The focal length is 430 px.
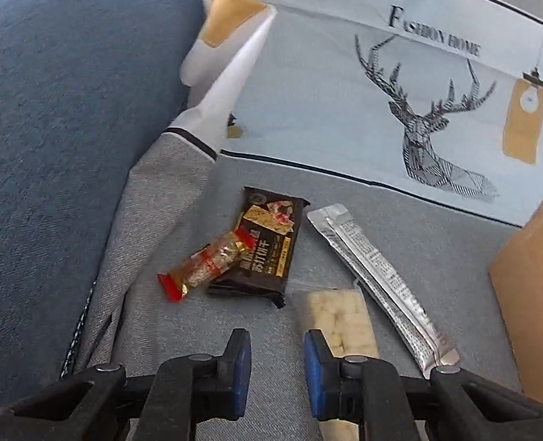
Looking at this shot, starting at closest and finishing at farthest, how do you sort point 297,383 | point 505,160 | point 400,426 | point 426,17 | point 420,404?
point 400,426 → point 420,404 → point 297,383 → point 426,17 → point 505,160

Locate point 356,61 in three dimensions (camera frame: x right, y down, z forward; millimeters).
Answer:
(100, -191, 473)

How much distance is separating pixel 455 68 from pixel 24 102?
0.48m

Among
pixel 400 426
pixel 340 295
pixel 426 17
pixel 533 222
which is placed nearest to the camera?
pixel 400 426

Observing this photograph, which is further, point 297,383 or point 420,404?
point 297,383

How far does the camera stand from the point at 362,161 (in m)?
0.43

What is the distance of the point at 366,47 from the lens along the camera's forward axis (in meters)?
0.47

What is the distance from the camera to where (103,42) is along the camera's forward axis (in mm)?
230

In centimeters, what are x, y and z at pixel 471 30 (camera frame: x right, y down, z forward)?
(24.9, -24.2, 45.2)

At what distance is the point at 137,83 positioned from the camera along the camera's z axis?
250mm

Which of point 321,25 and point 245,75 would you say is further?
point 321,25

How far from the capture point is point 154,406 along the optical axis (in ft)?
0.25

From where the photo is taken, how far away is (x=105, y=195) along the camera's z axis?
0.727 ft

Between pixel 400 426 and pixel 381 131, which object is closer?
pixel 400 426

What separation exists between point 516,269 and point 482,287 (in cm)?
3.7

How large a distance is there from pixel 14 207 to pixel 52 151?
37 mm

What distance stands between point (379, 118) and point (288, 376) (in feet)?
1.09

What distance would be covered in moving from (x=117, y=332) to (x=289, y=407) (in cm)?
11.2

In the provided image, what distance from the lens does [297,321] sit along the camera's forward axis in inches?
11.16

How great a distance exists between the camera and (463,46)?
1.512 feet

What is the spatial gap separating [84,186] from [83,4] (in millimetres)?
139

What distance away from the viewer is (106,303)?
223 millimetres

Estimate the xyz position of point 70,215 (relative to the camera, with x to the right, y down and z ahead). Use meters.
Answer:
(-0.094, -0.003, 0.182)
